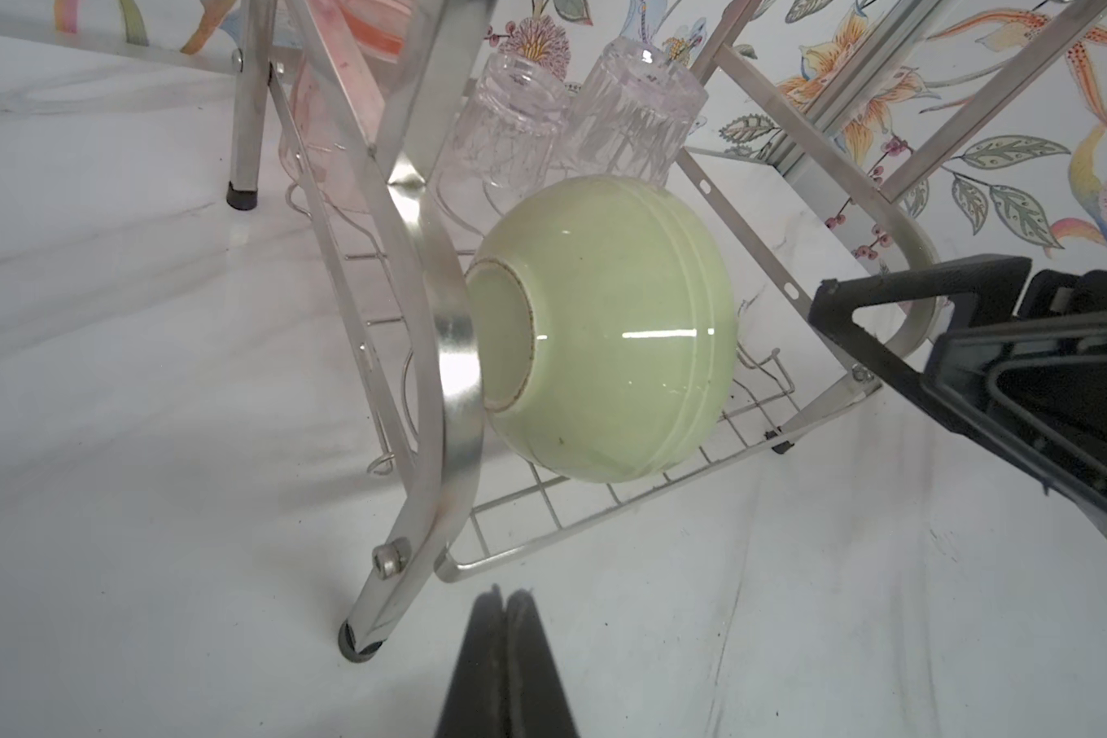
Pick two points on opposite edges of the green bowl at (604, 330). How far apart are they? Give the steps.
Real span: about 10.1 cm
Opposite edges: (582, 176), (628, 481)
Apparent span = sqrt((628 - 582)^2 + (481 - 176)^2) = 308 px
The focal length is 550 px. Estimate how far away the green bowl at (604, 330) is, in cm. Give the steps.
Distance = focal length * real span / apparent span = 550 * 10.1 / 308 = 18.0 cm
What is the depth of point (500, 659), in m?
0.08
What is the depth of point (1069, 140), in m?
0.58
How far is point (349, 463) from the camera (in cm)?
25.0
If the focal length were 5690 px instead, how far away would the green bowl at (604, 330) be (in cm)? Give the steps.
Distance = focal length * real span / apparent span = 5690 * 10.1 / 308 = 186.6 cm
